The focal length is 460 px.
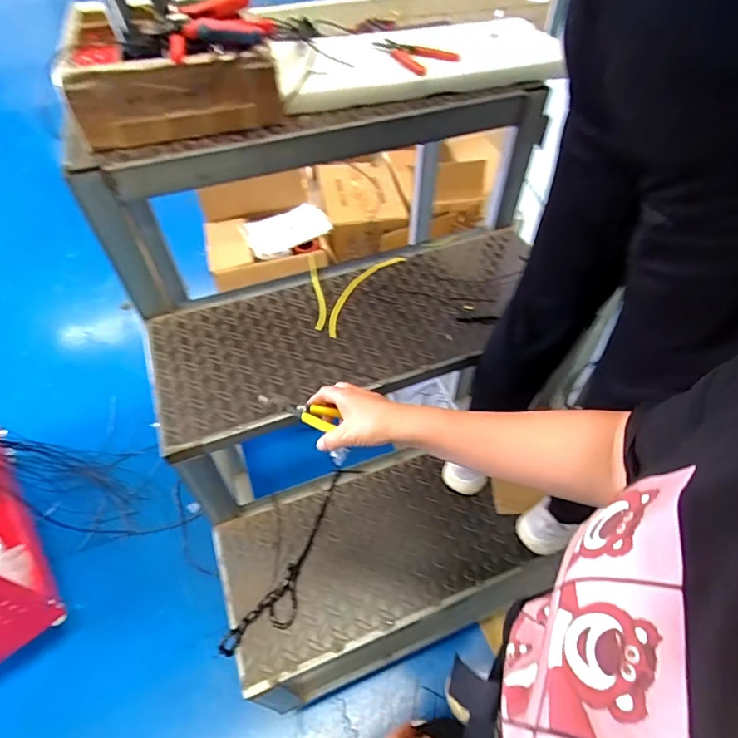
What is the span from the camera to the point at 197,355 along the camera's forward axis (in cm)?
79.6

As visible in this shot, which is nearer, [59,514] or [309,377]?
[309,377]

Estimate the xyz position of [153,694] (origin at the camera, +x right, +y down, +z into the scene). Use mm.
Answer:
(-547, 826, 1177)

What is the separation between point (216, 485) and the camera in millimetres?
872

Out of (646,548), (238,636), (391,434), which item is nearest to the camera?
(646,548)

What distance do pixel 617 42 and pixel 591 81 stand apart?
60 millimetres

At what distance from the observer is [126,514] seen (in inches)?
54.49

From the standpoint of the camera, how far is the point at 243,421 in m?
0.718

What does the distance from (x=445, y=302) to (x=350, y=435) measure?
0.445 metres

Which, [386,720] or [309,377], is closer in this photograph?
[309,377]

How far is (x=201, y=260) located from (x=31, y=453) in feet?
3.498

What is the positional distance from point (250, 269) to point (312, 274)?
2.886 ft

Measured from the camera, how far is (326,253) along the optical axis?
1836 millimetres

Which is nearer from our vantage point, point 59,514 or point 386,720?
point 386,720

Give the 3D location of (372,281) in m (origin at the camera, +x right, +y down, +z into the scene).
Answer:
(0.007, -0.173, 0.917)

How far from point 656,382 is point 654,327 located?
69 mm

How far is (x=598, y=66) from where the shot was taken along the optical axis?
1.441 ft

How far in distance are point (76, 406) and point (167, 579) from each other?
795 millimetres

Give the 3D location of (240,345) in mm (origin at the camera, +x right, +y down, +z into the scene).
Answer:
(-226, -42, 817)

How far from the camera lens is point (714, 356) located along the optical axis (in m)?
0.436

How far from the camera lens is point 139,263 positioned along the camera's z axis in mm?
758

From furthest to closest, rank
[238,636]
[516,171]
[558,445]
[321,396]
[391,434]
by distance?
[516,171] > [238,636] > [321,396] > [391,434] > [558,445]

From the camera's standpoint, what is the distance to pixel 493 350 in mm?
704
